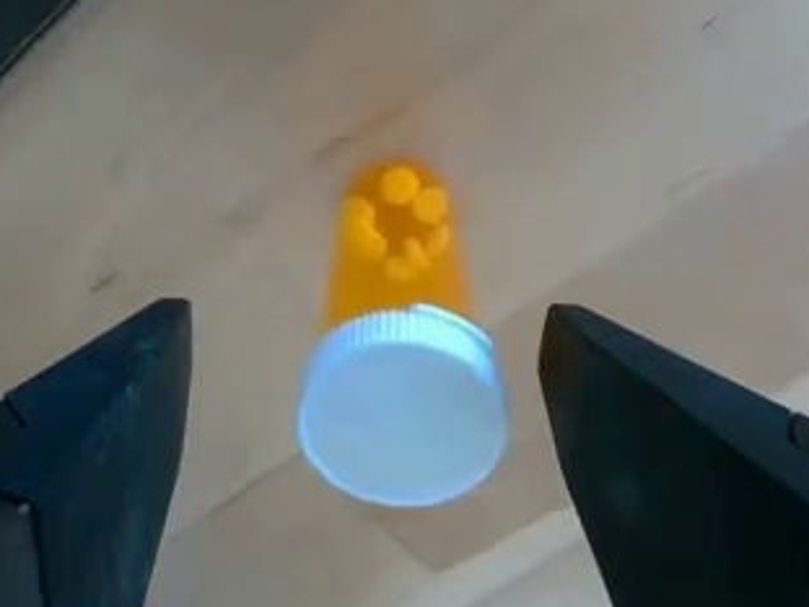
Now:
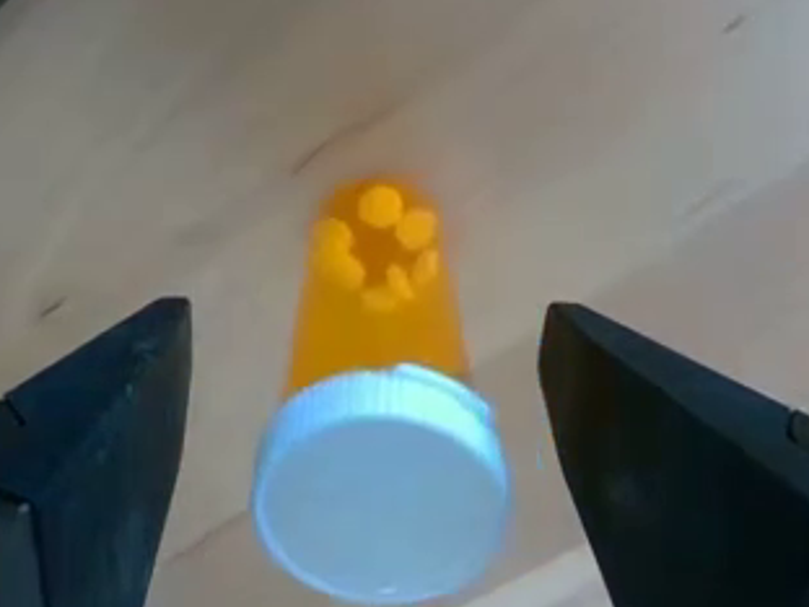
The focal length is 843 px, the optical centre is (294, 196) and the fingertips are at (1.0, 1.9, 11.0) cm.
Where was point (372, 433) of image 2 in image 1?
[391, 358]
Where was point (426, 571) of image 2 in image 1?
[439, 476]
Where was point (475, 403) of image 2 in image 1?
[477, 334]
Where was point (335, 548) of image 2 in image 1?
[366, 458]
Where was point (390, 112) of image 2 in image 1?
[405, 109]
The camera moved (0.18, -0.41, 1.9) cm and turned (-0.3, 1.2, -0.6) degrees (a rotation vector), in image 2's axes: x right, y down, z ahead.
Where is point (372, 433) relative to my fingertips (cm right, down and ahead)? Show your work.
Same point in image 1: (391, 358)
Lens distortion: small
Corrected for the turn = (391, 358) rotated by (0.3, -1.2, 0.6) degrees = (371, 354)
Parallax in y = 354 - 433 = -79 px
Pixels from centre = 354 - 196 = 158 px
Depth = (focal length * move down - pixels from centre * move ahead) / parallax = (843 * (-0.41) - 158 * 1.9) / (-79) = (-345.63 - 300.2) / (-79) = -645.83 / (-79) = 8.2 cm
Right of the camera = (x - centre x) * depth / focal length = (372 - 294) * 8.2 / 843 = 0.8 cm
Down from the camera = (y - centre y) * depth / focal length = (433 - 196) * 8.2 / 843 = 2.3 cm
Offset = (right, down, depth) - fingertips = (0.8, 2.3, 8.2) - (1.0, 1.9, 11.0) = (-0.2, 0.4, -2.8) cm
Would the fingertips close on that exact spot? maybe
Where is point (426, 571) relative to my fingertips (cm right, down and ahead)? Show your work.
Same point in image 1: (439, 476)
Lens distortion: small
Corrected for the turn = (439, 476) rotated by (0.3, -1.2, 0.6) degrees = (418, 472)
Parallax in y = 472 - 571 = -99 px
Pixels from centre = 472 - 196 = 276 px
Depth = (focal length * move down - pixels from centre * move ahead) / parallax = (843 * (-0.41) - 276 * 1.9) / (-99) = (-345.63 - 524.4) / (-99) = -870.03 / (-99) = 8.8 cm
Right of the camera = (x - centre x) * depth / focal length = (426 - 294) * 8.8 / 843 = 1.4 cm
Down from the camera = (y - centre y) * depth / focal length = (571 - 196) * 8.8 / 843 = 3.9 cm
Offset = (right, down, depth) - fingertips = (1.4, 3.9, 8.8) - (1.0, 1.9, 11.0) = (0.4, 2.0, -2.2) cm
Would the fingertips close on that exact spot? maybe
